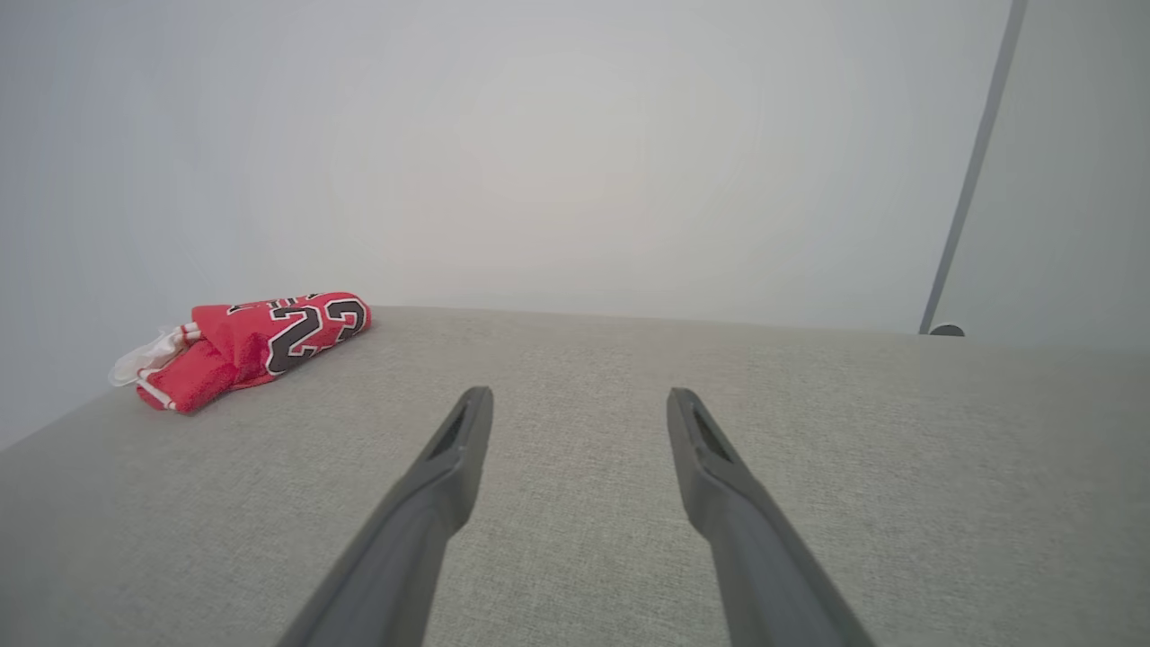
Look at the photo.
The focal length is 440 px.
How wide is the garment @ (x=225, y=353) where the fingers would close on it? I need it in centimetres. about 8.1 cm
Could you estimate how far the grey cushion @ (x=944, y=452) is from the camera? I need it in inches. about 10.0 in
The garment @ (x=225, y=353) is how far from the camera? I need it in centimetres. about 38.3 cm
